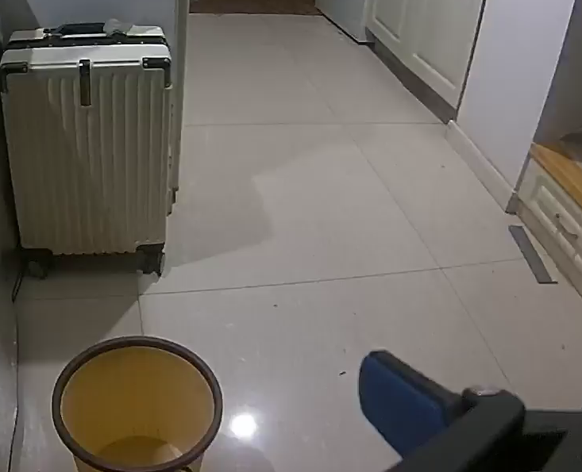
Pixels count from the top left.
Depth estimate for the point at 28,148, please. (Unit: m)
around 1.104 m
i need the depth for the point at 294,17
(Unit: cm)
around 306.1 cm
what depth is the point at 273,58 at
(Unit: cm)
around 256.1 cm
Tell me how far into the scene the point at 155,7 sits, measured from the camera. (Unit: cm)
around 121.7 cm
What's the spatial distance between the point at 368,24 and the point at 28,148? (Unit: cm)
around 203.6 cm
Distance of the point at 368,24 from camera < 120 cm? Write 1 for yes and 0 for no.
0
